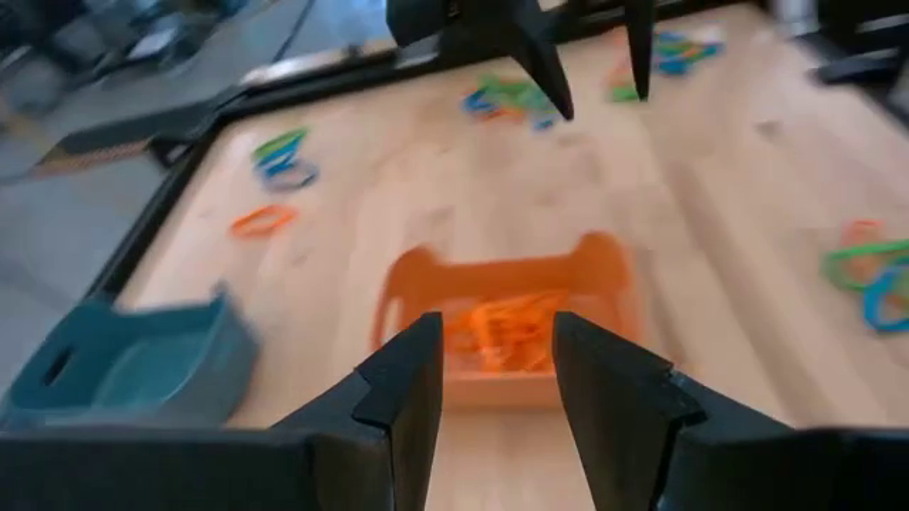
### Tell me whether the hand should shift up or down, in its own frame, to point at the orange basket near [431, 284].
down

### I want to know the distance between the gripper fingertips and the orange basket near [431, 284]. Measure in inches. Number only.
8.9

